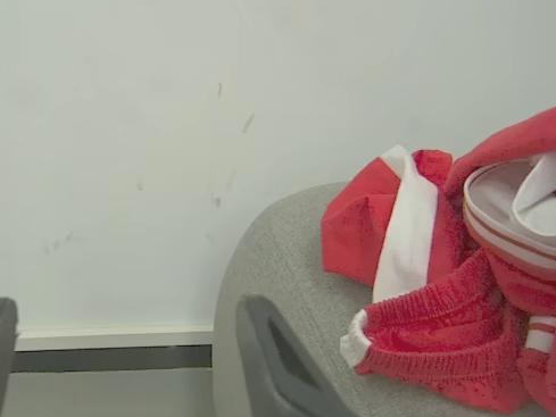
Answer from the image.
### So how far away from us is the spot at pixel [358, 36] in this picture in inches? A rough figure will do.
24 inches.

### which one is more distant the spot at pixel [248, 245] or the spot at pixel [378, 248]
The spot at pixel [248, 245].

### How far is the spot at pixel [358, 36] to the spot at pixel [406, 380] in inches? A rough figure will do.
16 inches.

